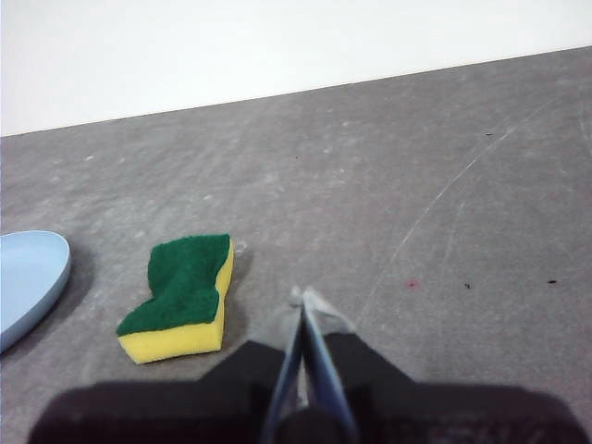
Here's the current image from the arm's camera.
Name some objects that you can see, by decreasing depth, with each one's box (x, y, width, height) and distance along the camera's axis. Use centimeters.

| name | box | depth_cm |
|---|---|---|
| light blue plate | [0, 230, 70, 122] | 41.6 |
| green and yellow sponge | [117, 234, 116, 130] | 30.8 |

